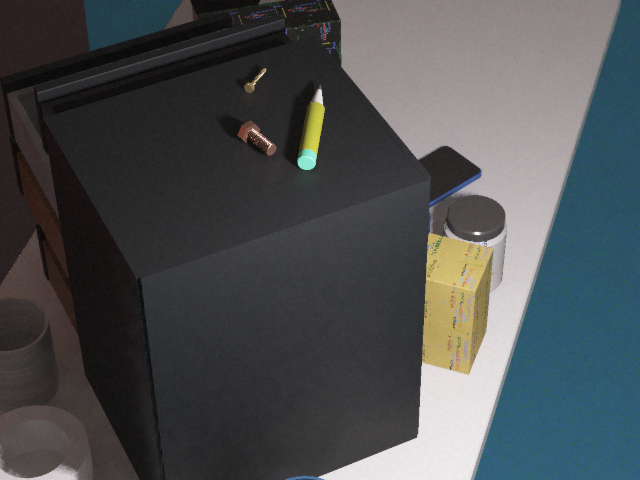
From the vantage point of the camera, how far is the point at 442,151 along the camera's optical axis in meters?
2.046

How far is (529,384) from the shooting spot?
278.0cm

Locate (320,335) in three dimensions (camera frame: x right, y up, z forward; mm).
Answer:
(0, -90, 1542)

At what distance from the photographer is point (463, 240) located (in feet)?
5.957

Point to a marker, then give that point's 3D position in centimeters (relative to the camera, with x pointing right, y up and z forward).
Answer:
[311,132], at (-0.8, 9.8, 149.5)

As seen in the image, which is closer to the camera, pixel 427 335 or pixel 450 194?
pixel 427 335

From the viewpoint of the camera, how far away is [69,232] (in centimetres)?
160.3

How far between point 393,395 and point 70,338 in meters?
0.399

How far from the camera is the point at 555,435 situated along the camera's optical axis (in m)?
2.699

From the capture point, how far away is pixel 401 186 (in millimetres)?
1465

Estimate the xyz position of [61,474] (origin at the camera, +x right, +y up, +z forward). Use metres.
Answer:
(-0.259, -0.235, 1.633)

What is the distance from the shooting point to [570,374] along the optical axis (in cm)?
279.6

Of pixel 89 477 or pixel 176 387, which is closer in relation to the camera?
pixel 176 387

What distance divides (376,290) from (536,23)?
831 mm

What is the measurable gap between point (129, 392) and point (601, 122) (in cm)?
189.8

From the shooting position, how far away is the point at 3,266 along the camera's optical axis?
2.543 metres

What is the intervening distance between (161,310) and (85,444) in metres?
0.298

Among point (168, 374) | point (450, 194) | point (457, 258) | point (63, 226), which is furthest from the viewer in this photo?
point (450, 194)
